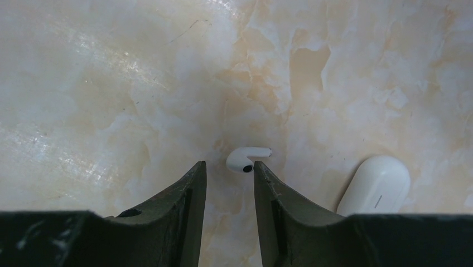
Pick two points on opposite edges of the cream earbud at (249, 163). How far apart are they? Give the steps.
True span ~ 1.7 cm
Endpoints: (249, 147), (249, 172)
Span in pixels = 172 - 147 = 25 px
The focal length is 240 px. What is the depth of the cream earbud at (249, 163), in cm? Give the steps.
Distance from the camera = focal length * true span / span in pixels = 240 * 1.7 / 25 = 16.3 cm
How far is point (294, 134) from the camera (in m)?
0.169
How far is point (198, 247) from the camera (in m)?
0.112
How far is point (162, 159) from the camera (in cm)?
15.1
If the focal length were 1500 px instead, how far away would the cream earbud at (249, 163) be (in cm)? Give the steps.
Distance from the camera = focal length * true span / span in pixels = 1500 * 1.7 / 25 = 102.0 cm
